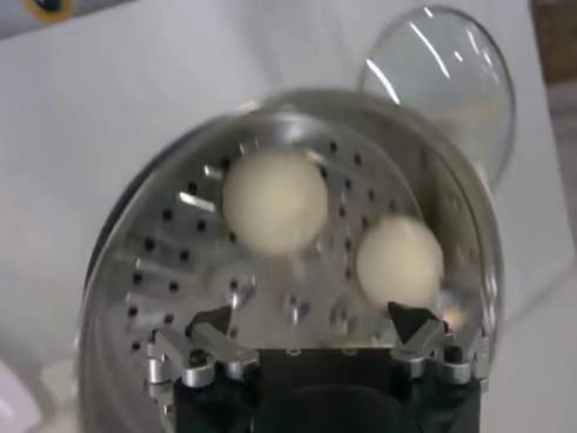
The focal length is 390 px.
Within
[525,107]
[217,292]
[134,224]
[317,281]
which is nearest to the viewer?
[134,224]

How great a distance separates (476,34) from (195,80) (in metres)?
0.411

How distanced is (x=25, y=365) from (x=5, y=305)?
6.1 centimetres

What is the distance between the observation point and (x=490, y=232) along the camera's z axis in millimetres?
290

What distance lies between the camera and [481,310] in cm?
30.9

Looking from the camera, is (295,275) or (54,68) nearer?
(295,275)

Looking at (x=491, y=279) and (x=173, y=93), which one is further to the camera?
(x=173, y=93)

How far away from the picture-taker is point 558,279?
68.3 cm

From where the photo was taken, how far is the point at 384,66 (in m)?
0.498

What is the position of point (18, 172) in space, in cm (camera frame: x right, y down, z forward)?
(-24.5, -4.0, 35.2)

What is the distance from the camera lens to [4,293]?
0.356m

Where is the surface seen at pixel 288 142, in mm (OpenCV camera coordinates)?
(0, -54, 288)

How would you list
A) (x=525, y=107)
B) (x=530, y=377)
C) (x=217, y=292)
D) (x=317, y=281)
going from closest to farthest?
(x=217, y=292) < (x=317, y=281) < (x=530, y=377) < (x=525, y=107)

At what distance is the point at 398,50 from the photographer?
50.5 centimetres

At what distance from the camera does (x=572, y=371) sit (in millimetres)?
528

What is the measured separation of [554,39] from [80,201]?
2.121 m

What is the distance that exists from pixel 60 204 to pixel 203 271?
0.623 ft

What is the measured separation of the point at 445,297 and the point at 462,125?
248 mm

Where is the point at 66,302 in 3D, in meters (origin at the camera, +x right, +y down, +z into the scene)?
(-0.217, 0.084, 0.378)

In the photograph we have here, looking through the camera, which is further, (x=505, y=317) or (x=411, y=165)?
(x=505, y=317)

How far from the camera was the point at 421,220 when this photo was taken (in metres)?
0.345

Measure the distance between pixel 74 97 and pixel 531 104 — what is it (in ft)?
2.109

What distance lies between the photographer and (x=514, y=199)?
2.021 ft
